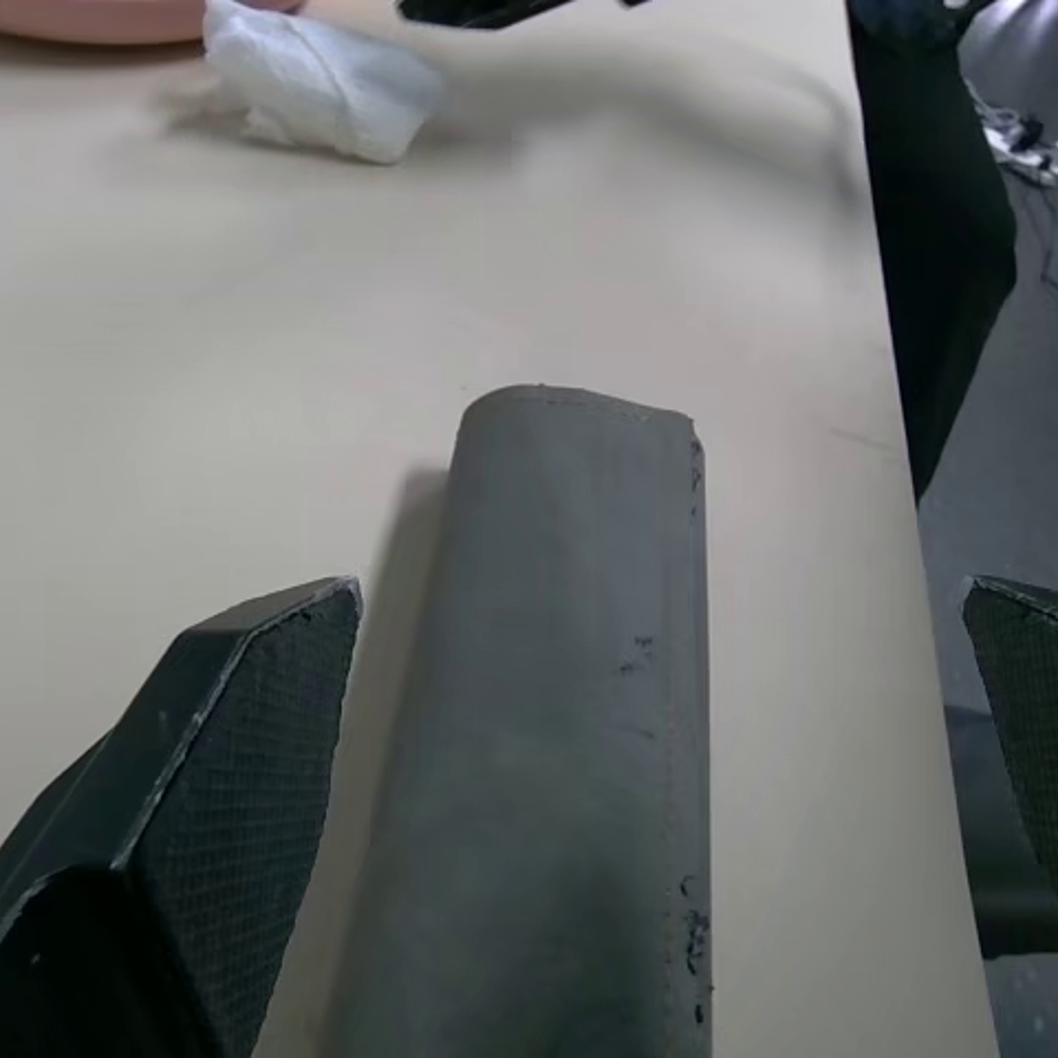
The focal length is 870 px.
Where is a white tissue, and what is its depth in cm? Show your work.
Position in the image: (314, 82)
Endpoints: (207, 60), (428, 114)
Size in the image = √((428 − 207)² + (114 − 60)²) = 228 px
Actual size ≈ 7.2 cm
Depth = focal length × actual size ÷ size in the image = 870 × 7.2 ÷ 228 = 27.5 cm
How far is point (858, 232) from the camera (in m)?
0.333
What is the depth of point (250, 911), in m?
0.069
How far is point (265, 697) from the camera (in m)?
0.075
